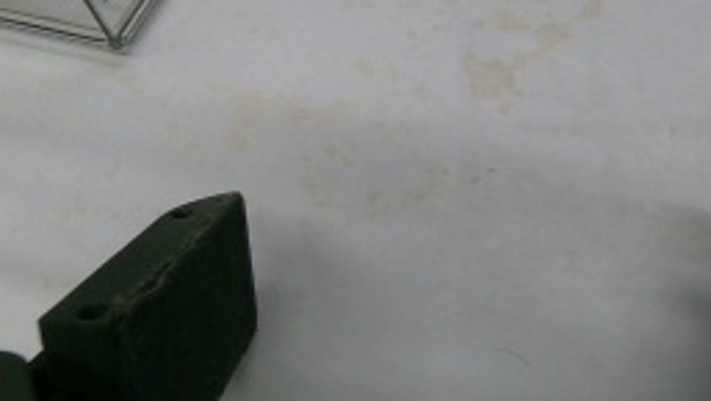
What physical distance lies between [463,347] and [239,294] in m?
0.037

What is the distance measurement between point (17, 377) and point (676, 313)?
9.3 cm

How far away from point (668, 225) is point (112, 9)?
124mm

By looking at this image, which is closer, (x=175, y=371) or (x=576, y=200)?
(x=175, y=371)

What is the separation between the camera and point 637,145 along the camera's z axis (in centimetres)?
11.2

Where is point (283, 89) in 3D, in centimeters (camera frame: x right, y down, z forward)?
(-1.4, -2.3, 12.7)

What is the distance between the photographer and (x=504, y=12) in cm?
13.1

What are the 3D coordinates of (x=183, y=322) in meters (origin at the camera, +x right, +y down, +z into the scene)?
(-0.020, 0.014, 0.074)

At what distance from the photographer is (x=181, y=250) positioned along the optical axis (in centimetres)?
7.6

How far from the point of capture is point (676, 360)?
9.3 cm

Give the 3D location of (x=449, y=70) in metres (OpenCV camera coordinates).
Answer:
(0.020, -0.027, 0.125)

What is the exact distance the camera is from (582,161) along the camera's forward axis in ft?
0.367

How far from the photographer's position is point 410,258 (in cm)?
10.7

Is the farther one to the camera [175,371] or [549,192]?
[549,192]

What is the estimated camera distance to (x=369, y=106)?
123 mm

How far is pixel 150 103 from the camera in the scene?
0.422 feet

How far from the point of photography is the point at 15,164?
125mm

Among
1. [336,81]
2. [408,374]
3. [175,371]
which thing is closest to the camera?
[175,371]

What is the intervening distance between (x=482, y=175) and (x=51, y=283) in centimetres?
7.9

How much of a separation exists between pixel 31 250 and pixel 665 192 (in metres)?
0.116

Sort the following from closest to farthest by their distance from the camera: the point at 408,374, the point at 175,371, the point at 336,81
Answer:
the point at 175,371 → the point at 408,374 → the point at 336,81

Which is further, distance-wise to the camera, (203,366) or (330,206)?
(330,206)
